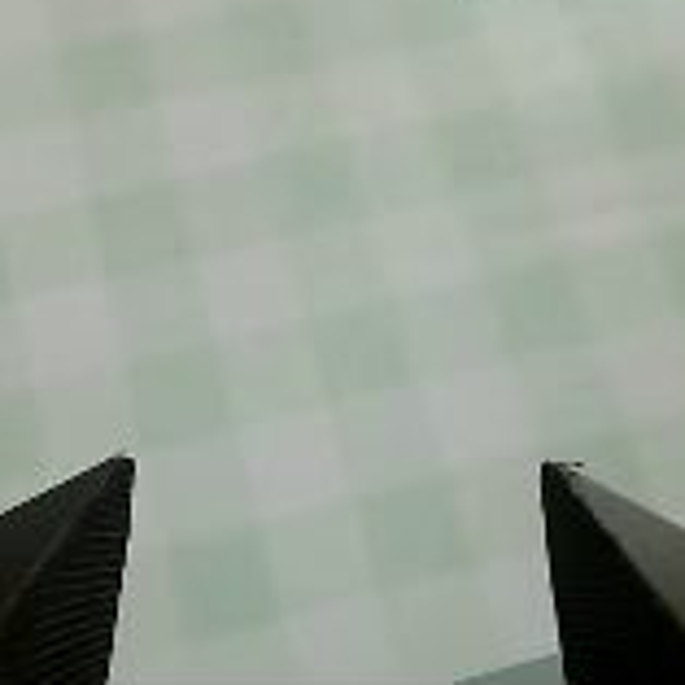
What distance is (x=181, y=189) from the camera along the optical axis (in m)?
0.462

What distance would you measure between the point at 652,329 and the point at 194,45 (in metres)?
0.242

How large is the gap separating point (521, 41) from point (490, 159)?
63mm

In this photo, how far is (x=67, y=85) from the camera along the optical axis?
0.475m

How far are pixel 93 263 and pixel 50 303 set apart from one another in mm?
25

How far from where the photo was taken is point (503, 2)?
1.618ft

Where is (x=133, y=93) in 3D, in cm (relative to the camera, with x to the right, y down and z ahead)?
(-9.5, -11.3, 47.4)

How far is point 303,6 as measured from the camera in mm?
490

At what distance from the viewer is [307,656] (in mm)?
408

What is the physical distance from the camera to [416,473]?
1.407ft

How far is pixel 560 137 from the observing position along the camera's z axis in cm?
47.4

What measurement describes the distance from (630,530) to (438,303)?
34.9 cm

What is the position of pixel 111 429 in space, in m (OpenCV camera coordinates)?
(-0.095, 0.036, 0.431)

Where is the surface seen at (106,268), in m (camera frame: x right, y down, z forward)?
(-0.101, -0.032, 0.451)

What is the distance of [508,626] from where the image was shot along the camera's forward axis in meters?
0.413

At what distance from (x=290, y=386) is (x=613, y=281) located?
147 millimetres

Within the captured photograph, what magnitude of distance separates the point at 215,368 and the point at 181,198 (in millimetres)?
79

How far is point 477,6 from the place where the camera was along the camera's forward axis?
492 mm
